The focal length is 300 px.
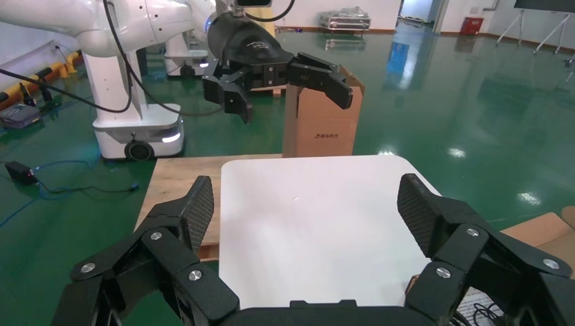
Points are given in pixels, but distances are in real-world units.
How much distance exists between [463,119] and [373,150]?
767 mm

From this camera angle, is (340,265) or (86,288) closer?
(86,288)

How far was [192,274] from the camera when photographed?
0.267 feet

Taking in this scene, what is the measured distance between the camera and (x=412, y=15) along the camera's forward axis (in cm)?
430.4

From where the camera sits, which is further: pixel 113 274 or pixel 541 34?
pixel 541 34

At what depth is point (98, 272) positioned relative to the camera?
0.085 metres

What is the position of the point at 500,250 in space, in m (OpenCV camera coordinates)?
(0.069, 0.027, 0.096)

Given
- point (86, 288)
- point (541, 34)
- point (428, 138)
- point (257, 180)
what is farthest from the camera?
point (541, 34)

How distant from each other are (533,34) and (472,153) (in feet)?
11.154

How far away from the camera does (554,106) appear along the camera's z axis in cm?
208.7

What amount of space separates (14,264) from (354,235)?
3.562 feet

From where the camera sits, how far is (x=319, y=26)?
3551 mm

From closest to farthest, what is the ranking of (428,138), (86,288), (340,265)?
(86,288)
(340,265)
(428,138)

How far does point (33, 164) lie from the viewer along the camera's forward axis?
4.654ft

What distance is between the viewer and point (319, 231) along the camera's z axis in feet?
2.075

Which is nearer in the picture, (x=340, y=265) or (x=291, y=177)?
(x=340, y=265)

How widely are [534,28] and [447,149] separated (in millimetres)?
3467

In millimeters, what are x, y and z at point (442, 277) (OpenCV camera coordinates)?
(41, 30, 78)

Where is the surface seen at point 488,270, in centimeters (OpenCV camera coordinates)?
(6.5, 3.4, 9.5)

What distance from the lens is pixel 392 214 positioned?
673 millimetres

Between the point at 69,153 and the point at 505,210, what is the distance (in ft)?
6.726

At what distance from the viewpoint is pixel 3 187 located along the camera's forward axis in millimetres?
1269

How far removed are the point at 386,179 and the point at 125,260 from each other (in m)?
0.748
